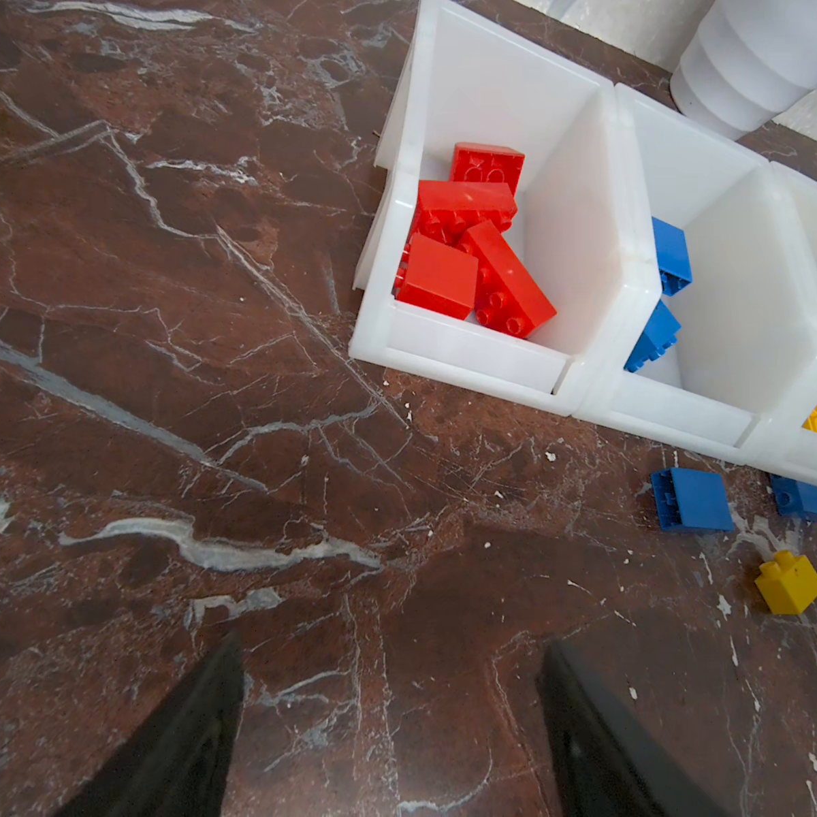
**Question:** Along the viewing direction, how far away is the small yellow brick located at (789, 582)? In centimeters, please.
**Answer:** 26 centimeters

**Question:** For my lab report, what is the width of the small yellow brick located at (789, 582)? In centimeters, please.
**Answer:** 3 centimeters

